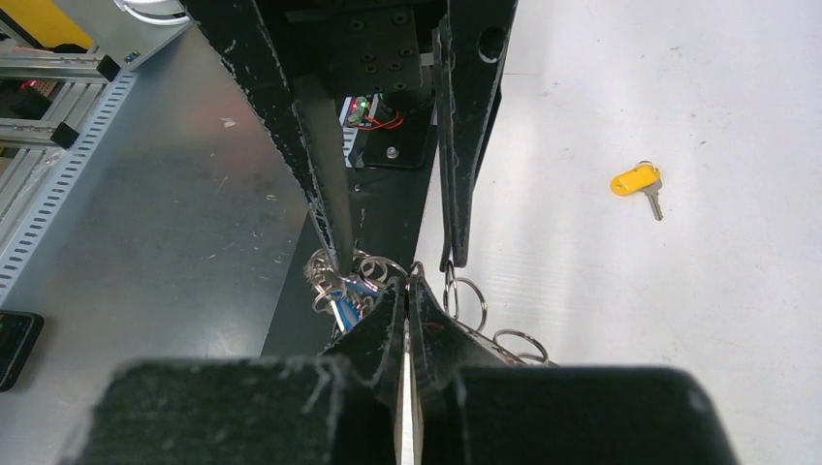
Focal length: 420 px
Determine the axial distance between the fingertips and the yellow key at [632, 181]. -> The along-axis distance from the fingertips to the yellow key at [632, 181] works out to 21.8 centimeters.
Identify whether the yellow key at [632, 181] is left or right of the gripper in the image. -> Relative to the gripper, the yellow key at [632, 181] is on the right.
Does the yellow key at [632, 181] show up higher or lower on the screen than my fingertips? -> In the image, the yellow key at [632, 181] appears higher than the fingertips.
